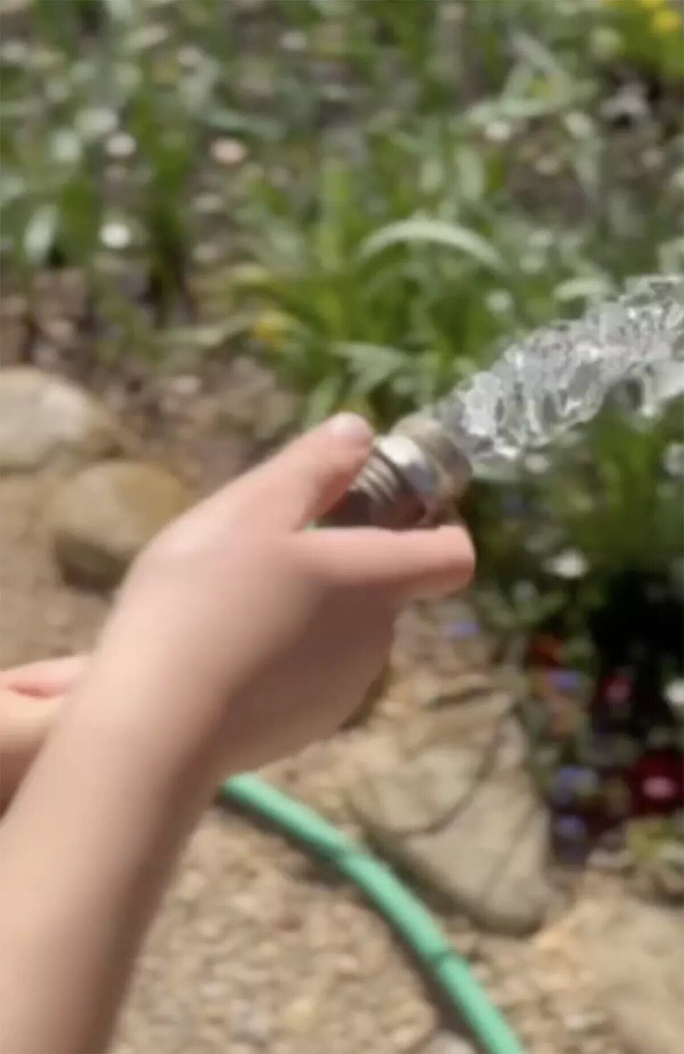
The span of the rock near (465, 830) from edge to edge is 0.2 m.
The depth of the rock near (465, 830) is 2.0 m.
